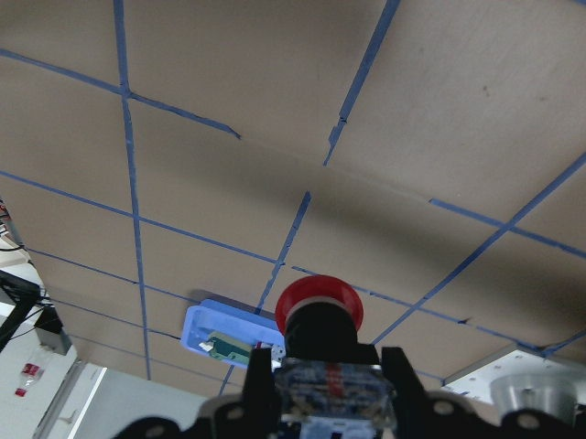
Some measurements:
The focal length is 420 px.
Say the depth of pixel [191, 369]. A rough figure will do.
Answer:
Roughly 1.23 meters.
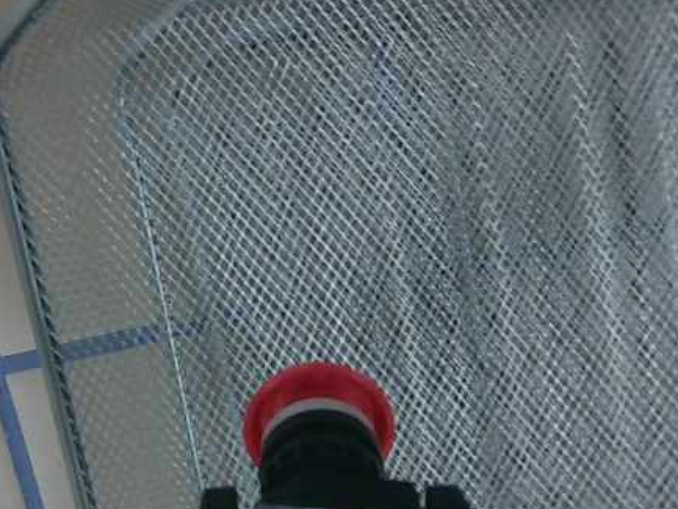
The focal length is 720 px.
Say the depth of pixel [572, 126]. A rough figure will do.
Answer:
Roughly 0.34 meters.
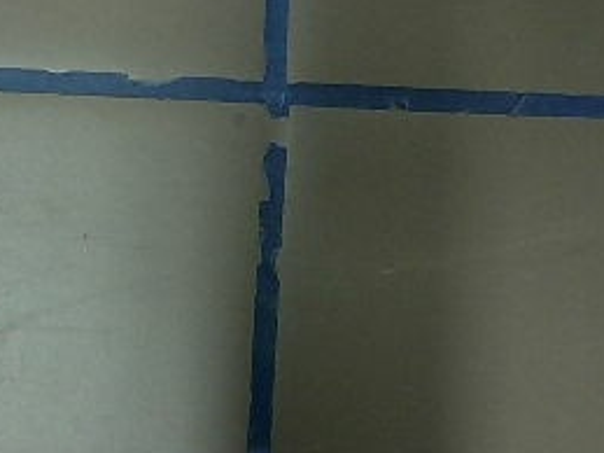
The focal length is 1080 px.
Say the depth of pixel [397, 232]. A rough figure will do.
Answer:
Roughly 0.47 meters.
